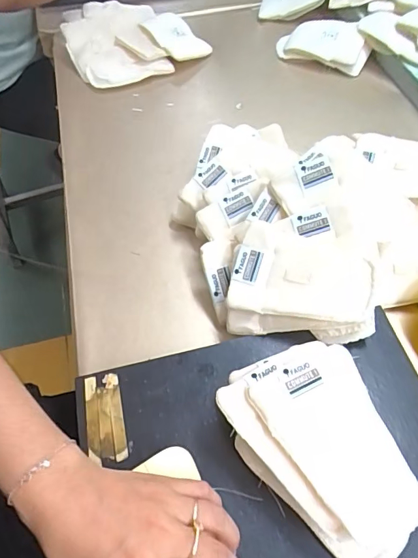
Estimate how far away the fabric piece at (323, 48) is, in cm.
70.6
